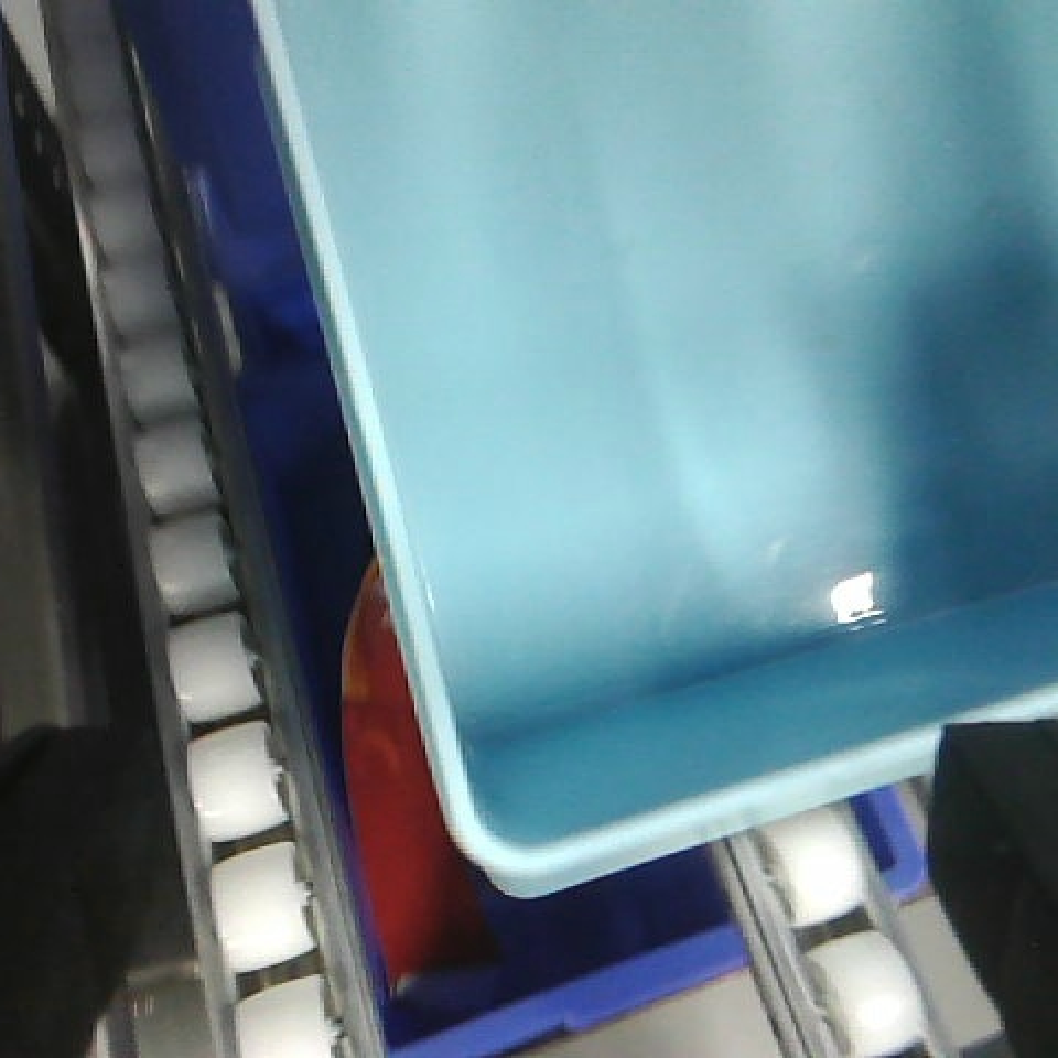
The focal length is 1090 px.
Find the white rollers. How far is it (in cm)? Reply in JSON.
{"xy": [223, 772], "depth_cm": 30.9}
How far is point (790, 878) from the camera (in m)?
0.293
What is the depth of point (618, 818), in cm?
20.1
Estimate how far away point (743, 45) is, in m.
0.335
